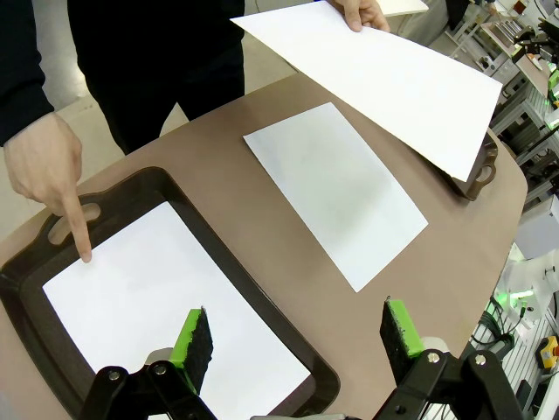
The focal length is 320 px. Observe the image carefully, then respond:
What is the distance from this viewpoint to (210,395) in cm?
32.7

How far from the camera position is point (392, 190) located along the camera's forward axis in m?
0.538

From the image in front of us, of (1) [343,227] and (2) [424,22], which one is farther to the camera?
(2) [424,22]

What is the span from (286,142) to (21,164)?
391 mm

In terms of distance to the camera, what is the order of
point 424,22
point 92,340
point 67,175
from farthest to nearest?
point 424,22, point 92,340, point 67,175

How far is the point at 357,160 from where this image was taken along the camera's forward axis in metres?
0.541

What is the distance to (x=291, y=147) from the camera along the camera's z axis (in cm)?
51.0

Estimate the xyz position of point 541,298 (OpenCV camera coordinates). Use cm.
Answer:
(72.0, 23.5, 62.3)

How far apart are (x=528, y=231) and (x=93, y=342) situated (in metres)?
1.914

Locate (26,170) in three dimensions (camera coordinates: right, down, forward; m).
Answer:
(-0.249, -0.042, 0.240)

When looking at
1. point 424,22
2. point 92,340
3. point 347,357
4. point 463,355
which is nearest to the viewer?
point 92,340

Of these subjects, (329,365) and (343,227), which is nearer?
(329,365)

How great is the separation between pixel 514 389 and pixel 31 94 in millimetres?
1183

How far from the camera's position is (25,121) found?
0.227 meters

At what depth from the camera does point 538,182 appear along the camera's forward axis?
1815mm

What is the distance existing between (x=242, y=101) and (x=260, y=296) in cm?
32.9

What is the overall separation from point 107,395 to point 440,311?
52.4 cm

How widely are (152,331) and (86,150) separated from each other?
1.355 meters

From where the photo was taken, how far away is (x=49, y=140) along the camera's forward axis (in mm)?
247

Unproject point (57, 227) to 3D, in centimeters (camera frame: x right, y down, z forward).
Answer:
(-29.6, 2.0, 34.9)

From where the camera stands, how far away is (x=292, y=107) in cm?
54.8

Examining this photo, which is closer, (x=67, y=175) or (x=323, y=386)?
(x=67, y=175)

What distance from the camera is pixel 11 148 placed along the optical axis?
0.746 ft
